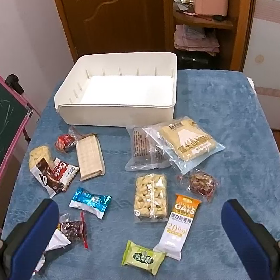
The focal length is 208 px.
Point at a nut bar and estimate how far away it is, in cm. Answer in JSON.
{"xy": [151, 200], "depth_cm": 37.6}
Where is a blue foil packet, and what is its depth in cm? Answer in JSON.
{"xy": [90, 202], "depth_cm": 40.1}
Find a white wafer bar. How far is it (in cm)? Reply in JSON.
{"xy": [90, 159], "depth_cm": 46.8}
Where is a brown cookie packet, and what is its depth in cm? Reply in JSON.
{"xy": [53, 175], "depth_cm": 43.2}
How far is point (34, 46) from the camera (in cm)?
119.7
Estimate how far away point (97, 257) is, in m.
0.34
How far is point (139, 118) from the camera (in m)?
0.49
